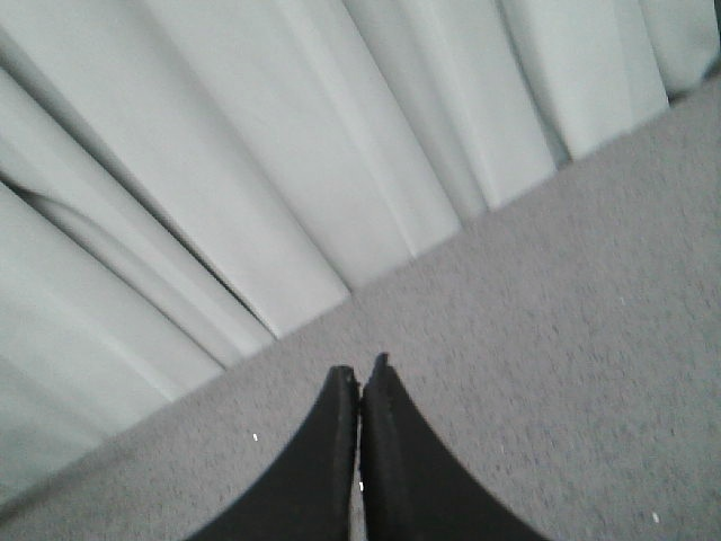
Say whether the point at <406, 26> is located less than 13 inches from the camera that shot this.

no

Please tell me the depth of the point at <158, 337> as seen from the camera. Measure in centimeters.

61.5 centimeters

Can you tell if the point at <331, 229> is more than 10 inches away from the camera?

yes

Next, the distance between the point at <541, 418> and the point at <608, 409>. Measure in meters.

0.053 meters

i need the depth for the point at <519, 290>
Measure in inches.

22.6 inches

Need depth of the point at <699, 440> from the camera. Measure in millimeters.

409 millimeters

